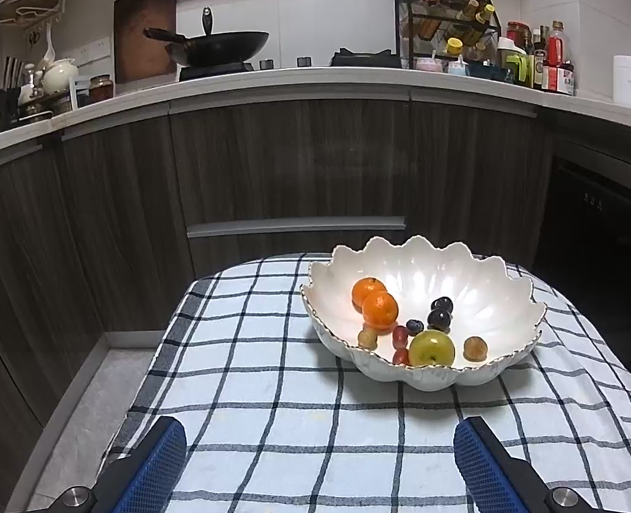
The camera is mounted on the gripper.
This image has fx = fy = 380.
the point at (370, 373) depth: 32.6 cm.
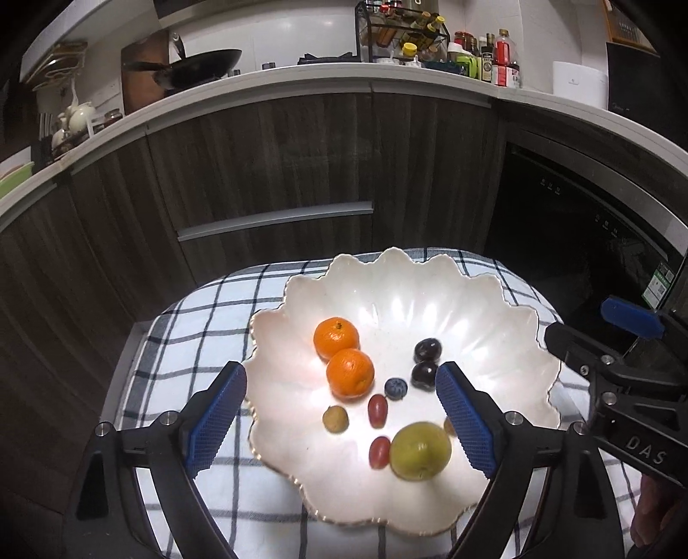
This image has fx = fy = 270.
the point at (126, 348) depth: 77.1 cm.
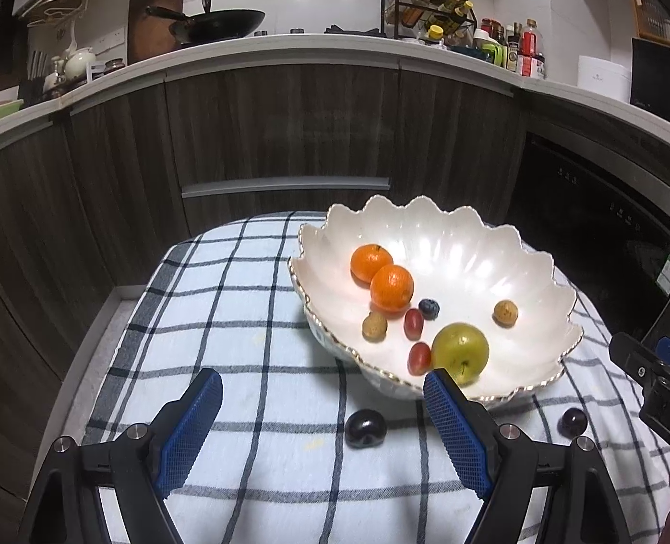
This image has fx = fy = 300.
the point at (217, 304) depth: 28.5 cm.
